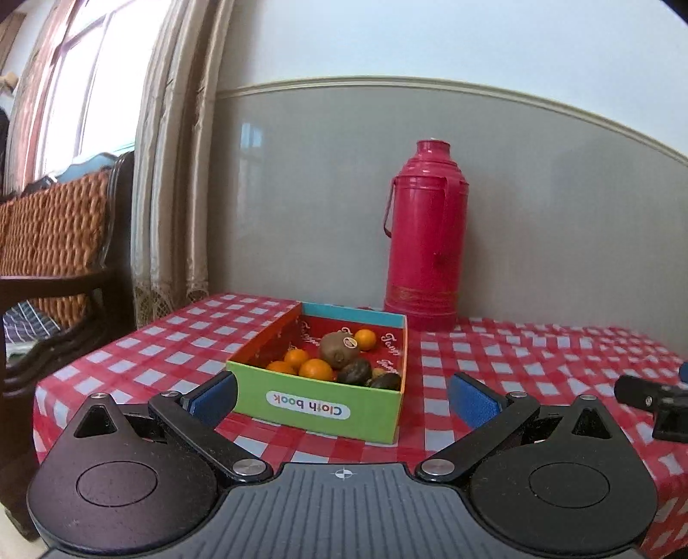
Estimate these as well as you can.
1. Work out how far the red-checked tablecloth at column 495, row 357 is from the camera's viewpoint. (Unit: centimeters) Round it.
48 cm
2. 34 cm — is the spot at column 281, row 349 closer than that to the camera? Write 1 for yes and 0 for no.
0
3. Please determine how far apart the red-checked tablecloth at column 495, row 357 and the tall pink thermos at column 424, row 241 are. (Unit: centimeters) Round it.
23 cm
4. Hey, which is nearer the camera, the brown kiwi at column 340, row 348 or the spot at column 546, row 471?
the spot at column 546, row 471
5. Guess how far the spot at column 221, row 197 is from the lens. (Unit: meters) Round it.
0.77 m
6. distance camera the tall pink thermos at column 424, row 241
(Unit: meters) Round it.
0.55 m
